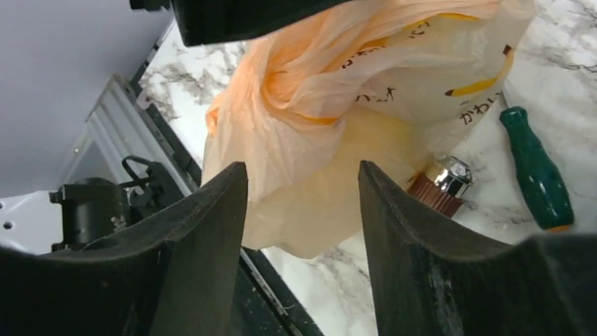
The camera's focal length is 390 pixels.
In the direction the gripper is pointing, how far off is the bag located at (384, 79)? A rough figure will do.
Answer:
7 cm forward.
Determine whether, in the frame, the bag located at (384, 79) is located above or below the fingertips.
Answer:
The bag located at (384, 79) appears above the fingertips in the frame.
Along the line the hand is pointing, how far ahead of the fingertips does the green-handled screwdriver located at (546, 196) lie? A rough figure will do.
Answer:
4 cm or so.
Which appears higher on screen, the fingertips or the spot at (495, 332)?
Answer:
In the 2D image, the fingertips appear higher than the spot at (495, 332).
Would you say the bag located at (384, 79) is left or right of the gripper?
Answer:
For the bag located at (384, 79), it's right.
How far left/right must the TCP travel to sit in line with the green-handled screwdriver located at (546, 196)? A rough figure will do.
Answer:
Probably 16 cm right.
